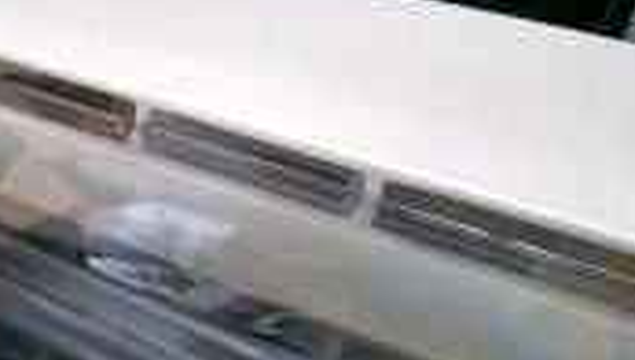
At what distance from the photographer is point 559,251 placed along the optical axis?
10.0cm

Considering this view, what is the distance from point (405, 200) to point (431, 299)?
1.6 centimetres

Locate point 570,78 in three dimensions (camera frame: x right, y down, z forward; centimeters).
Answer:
(4.2, -1.7, 15.4)

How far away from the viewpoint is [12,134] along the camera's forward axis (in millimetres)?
153

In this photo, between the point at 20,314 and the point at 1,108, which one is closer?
the point at 20,314

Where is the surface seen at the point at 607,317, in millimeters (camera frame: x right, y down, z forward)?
(33, 16, 99)

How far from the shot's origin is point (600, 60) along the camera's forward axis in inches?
6.31

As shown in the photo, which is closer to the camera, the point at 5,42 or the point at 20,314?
the point at 20,314

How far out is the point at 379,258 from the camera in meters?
0.112

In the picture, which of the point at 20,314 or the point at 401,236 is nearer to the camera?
the point at 20,314

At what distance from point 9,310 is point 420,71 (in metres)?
0.097

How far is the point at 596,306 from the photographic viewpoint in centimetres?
10.0

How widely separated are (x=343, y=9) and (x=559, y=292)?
0.089 m

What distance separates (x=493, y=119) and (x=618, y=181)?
2.2cm

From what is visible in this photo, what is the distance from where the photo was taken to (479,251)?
10.5cm

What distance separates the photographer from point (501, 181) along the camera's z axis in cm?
11.3

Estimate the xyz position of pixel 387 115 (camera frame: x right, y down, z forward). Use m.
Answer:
(0.011, -0.010, 0.139)

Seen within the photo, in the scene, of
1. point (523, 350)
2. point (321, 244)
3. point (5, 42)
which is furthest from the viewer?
point (5, 42)

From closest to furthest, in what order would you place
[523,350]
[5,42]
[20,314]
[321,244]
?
1. [20,314]
2. [523,350]
3. [321,244]
4. [5,42]

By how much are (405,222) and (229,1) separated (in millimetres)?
81

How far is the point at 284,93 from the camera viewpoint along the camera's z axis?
14.3 cm

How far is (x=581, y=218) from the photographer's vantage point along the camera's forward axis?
0.325ft

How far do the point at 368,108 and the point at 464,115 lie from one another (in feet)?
0.050
